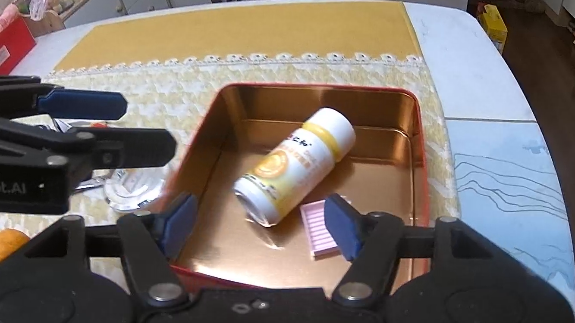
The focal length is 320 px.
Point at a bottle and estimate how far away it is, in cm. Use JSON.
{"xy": [286, 175], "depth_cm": 23.6}
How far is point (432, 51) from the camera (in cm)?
38.7
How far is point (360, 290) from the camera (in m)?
0.056
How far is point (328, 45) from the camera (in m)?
0.429
